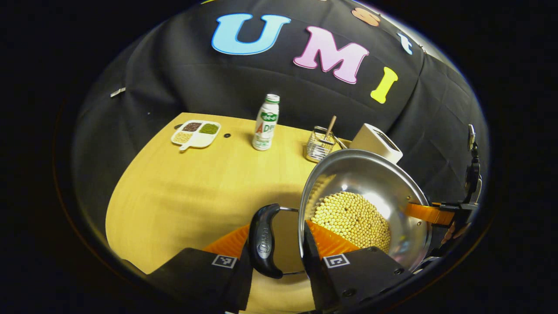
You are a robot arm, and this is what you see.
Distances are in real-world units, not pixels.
<question>From the point at 253,115, how far is the point at 356,116?</question>
<answer>About 0.600 m.</answer>
<question>So how far away from us is the point at 390,188 in this picture?</question>
<answer>About 0.220 m.</answer>
<question>Depth ordering question: the point at 312,148 in front of the point at 253,115 relative to the camera? (Y/N)</question>
<answer>Y.</answer>
<question>Distance to the point at 356,116 exceeds distance to the point at 227,218 by how much?</question>
<answer>About 0.441 m.</answer>
<question>how far away is the point at 167,151 from the camera in this shot</question>
<answer>About 0.346 m.</answer>
<question>How far is the point at 355,254 from where the picture was taken?</question>
<answer>About 0.062 m.</answer>
